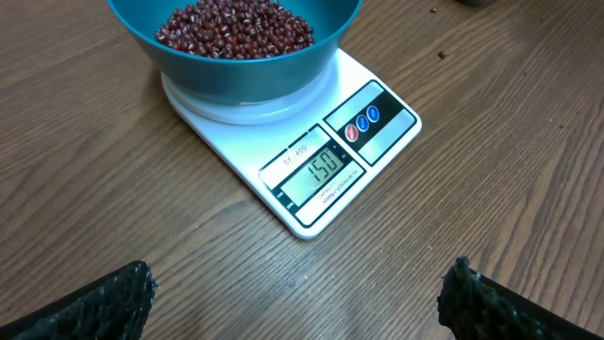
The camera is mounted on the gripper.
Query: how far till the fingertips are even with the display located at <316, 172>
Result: 0.138m from the fingertips.
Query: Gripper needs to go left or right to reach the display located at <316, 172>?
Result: Should be right.
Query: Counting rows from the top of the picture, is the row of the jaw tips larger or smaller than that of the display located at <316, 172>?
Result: The row number is larger for the jaw tips.
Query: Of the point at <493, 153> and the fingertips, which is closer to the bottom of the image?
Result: The fingertips are nearer the bottom of the image than the point at <493, 153>.
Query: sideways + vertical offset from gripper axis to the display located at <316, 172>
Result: You'd move 0.011m to the right and 0.031m down.
